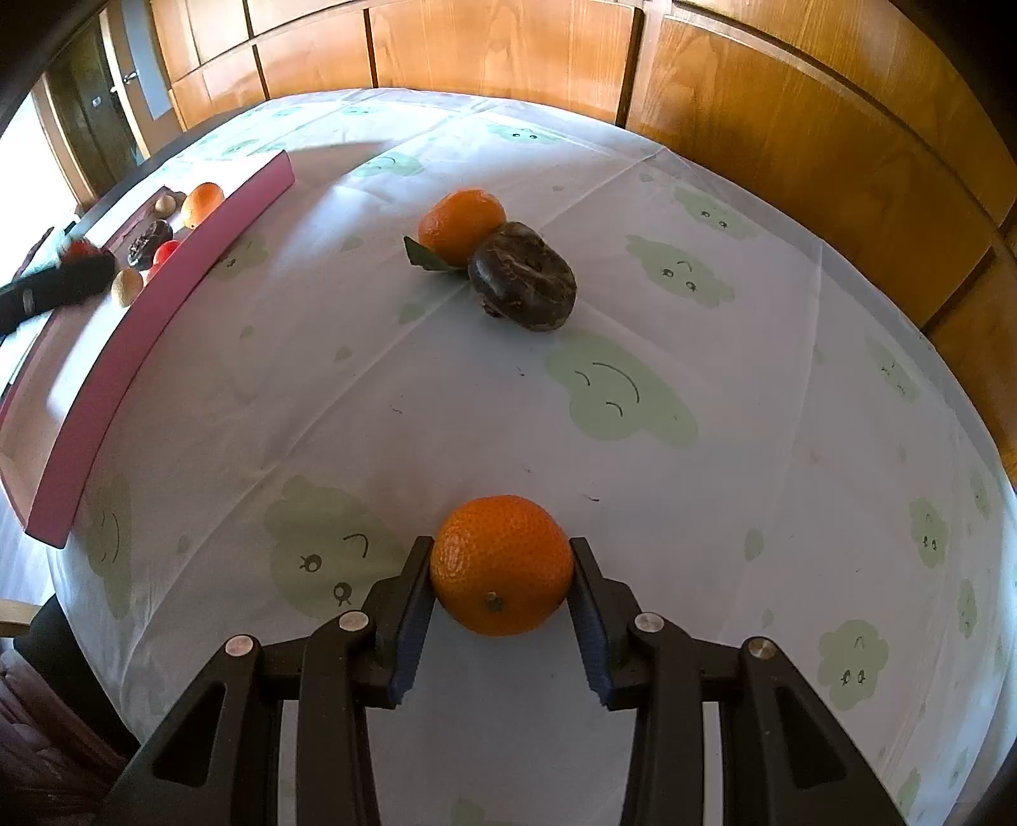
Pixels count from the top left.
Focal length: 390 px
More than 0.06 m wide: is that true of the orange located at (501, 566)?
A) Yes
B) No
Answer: B
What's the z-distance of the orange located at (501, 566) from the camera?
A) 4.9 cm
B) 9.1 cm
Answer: B
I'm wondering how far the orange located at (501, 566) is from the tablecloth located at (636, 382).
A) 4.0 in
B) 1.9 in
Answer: A
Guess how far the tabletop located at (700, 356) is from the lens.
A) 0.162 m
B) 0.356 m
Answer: A
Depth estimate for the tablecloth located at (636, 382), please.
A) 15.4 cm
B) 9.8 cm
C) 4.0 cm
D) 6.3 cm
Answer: A
